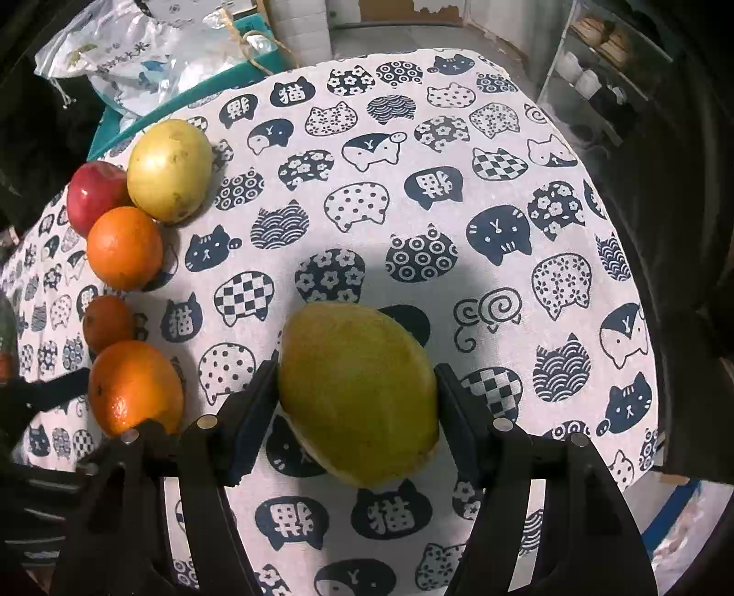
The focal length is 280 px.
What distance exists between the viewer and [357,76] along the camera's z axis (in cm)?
19.6

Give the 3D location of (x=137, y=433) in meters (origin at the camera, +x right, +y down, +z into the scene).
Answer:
(-0.070, 0.044, 0.063)

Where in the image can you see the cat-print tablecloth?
[458, 192]

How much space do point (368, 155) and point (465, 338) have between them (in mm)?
139

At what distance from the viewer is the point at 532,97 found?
0.719 metres

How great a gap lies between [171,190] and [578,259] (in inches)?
10.19

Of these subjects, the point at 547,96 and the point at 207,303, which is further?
the point at 547,96

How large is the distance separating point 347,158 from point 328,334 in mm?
142

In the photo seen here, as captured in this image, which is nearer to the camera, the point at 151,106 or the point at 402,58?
the point at 402,58

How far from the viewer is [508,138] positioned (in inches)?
6.35

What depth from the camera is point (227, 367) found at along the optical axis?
151mm

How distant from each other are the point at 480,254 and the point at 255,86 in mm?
240

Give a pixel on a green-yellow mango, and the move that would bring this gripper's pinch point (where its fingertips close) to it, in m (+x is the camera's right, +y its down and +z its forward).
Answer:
(358, 394), offset (0.000, -0.005, -0.042)

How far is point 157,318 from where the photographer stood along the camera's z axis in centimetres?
16.8

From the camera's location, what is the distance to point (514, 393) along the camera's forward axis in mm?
127

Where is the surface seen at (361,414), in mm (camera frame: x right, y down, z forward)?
(2, 38, 86)

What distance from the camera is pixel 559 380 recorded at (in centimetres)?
12.2

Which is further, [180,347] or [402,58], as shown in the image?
[402,58]

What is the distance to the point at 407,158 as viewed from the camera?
0.179 m
